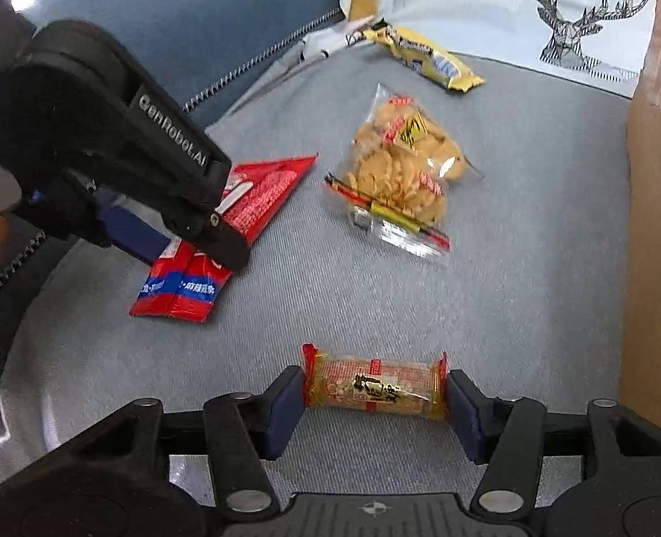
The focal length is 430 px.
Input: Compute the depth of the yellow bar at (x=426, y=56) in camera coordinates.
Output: Somewhere near 33.6 cm.
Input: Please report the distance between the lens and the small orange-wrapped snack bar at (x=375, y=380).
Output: Depth: 14.8 cm.
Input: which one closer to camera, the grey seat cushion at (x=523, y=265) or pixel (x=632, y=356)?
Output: Pixel (x=632, y=356) is in front.
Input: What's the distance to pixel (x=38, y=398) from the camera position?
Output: 18.2 cm, roughly.
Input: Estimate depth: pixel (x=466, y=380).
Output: It's roughly 11.9 cm from the lens.
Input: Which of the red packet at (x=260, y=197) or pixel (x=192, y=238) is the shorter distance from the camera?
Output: Pixel (x=192, y=238).
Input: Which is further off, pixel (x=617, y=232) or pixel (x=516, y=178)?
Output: It would be pixel (x=516, y=178).
